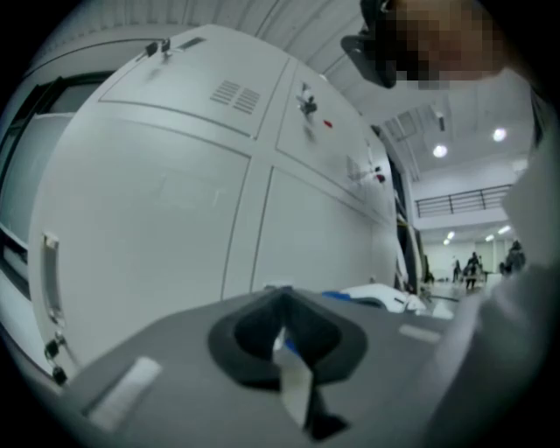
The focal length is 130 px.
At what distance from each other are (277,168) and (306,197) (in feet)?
0.199

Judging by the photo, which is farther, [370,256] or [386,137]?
[386,137]

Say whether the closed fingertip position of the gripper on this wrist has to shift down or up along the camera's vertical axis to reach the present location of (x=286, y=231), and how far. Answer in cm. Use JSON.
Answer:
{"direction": "up", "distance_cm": 4.3}

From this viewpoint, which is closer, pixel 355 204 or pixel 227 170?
pixel 227 170

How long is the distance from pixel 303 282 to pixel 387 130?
483.6 centimetres

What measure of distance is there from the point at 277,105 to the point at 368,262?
393 mm

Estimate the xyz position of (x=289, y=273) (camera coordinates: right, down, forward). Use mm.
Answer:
(10, 66, 167)

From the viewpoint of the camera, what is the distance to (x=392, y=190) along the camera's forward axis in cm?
48.5

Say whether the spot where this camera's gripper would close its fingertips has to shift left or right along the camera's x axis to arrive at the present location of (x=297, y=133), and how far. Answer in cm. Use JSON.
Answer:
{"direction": "right", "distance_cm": 2.1}

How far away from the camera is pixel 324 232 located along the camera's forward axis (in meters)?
0.208

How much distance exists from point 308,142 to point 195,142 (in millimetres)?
183

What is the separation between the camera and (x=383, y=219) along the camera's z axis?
37.0cm

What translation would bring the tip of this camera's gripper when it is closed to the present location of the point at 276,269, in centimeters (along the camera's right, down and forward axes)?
(-1.3, 0.3, 4.9)

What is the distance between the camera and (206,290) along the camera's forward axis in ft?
0.379

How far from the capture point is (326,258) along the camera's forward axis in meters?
0.206

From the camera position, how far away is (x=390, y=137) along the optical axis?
282.9 cm

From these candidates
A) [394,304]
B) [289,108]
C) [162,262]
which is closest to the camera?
[162,262]

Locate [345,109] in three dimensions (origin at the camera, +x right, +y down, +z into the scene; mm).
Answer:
(220, -392, 343)

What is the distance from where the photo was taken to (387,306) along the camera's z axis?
12.5cm

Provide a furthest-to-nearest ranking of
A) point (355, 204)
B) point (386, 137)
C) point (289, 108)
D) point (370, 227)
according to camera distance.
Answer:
point (386, 137)
point (370, 227)
point (355, 204)
point (289, 108)

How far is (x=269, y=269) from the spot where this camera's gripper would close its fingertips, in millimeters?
49

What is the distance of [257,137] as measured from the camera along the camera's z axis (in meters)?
0.163

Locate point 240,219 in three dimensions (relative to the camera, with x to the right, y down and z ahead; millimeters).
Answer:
(-46, -5, 143)

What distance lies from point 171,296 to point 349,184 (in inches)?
13.78

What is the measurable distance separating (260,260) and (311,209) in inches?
4.21

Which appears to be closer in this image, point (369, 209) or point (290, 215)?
point (290, 215)

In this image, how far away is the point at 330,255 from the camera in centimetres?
21.1
